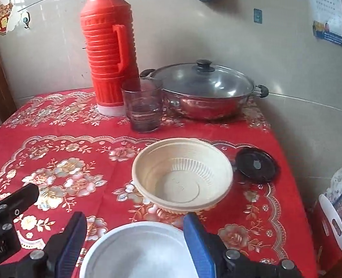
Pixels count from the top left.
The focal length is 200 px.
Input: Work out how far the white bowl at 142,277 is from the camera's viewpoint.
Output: 18.9 centimetres
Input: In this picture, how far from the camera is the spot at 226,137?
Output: 41.5 centimetres
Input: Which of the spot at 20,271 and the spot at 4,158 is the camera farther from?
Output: The spot at 4,158
